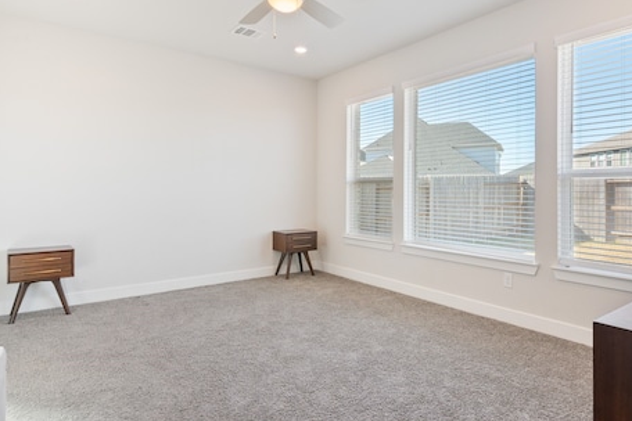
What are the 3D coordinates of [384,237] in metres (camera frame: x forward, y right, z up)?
(4.85, 0.85, -0.32)

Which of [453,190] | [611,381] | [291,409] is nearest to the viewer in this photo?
[611,381]

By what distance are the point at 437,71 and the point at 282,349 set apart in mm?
3032

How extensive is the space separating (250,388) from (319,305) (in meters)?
1.70

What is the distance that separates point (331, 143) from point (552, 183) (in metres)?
3.13

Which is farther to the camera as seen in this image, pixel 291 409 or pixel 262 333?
pixel 262 333

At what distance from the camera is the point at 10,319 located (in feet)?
12.5

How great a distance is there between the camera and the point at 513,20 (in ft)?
10.6

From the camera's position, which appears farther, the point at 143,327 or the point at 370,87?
the point at 370,87

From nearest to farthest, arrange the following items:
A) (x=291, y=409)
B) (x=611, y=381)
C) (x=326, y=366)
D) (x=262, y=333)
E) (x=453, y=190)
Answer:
(x=611, y=381) → (x=291, y=409) → (x=326, y=366) → (x=262, y=333) → (x=453, y=190)

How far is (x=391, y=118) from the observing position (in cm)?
470

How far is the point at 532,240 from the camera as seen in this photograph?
327cm

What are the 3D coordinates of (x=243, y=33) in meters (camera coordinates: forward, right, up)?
(4.08, -0.74, 1.84)

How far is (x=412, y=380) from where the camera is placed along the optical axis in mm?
2501

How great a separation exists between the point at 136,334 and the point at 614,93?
13.5ft

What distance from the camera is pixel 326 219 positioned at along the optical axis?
5.75 meters

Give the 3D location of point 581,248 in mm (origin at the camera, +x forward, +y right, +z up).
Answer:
(2928, 2036, -289)

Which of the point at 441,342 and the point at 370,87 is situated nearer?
the point at 441,342

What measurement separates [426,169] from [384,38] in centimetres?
149

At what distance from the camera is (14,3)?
11.9ft

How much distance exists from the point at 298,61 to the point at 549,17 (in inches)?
114

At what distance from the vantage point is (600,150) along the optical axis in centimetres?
278

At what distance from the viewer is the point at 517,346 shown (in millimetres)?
2926
